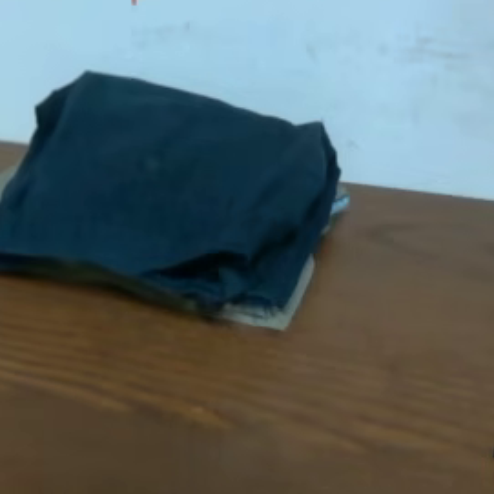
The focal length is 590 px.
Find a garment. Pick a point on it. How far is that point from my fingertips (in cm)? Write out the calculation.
Where the fingertips would meet: pixel (216, 442), depth ≈ 9.5 cm
Garment: pixel (175, 185), depth ≈ 44.4 cm
Ahead = object depth − fingertip depth = 44.4 − 9.5 = 34.9 cm
Right of the fingertips ≈ -3.4 cm
Down from the fingertips ≈ -6.9 cm
Distance = √(ahead² + right² + down²) = √(34.9² + (-3.4)² + (-6.9)²) = 35.7 cm
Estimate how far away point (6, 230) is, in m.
0.41
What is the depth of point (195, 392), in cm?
36.2
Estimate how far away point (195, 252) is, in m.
0.39
